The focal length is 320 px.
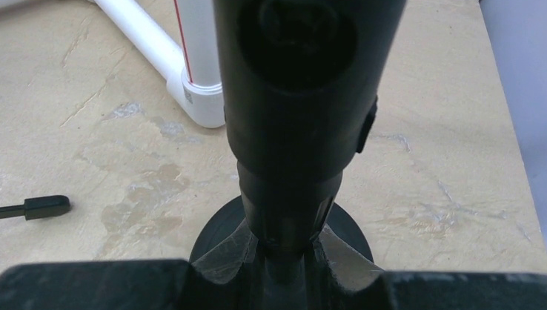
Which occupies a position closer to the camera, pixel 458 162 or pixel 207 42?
pixel 207 42

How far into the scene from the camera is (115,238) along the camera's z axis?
20.1cm

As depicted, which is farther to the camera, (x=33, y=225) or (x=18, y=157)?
(x=18, y=157)

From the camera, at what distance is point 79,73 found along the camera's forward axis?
25.9 centimetres

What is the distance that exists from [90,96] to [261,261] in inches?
8.89

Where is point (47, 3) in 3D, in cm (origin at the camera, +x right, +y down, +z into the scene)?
(-19.8, -13.3, 29.2)

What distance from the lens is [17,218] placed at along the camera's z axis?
0.660 ft

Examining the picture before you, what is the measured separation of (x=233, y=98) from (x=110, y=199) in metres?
0.188

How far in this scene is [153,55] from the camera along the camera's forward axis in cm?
24.7

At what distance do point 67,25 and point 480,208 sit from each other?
1.210 feet

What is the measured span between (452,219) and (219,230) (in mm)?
167

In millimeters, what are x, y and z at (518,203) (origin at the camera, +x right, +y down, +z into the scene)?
(193, 38, 240)

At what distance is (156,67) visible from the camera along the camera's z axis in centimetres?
24.8

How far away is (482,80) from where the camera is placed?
305 mm

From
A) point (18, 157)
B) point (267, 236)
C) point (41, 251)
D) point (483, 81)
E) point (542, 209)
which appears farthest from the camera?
point (483, 81)

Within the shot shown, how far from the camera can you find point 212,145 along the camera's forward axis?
239mm

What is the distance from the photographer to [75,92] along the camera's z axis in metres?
0.250

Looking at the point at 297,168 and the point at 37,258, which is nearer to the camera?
the point at 297,168

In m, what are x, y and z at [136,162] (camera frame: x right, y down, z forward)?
(-0.094, 0.005, 0.227)

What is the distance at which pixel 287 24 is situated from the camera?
0.142 ft

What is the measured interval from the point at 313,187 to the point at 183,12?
0.417 feet

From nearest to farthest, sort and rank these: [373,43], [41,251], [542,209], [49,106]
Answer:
[373,43] → [41,251] → [49,106] → [542,209]
